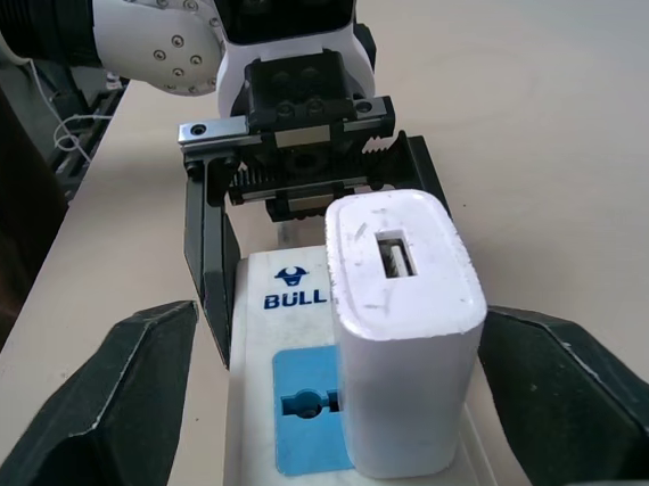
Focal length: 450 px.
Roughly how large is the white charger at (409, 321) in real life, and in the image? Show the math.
Real span ≈ 6.0 cm
Opposite edges: (398, 190), (423, 473)
Span in pixels = √((423 − 398)² + (473 − 190)²) = 284 px
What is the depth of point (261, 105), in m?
0.154
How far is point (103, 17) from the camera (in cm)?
20.7
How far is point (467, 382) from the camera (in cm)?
8.2
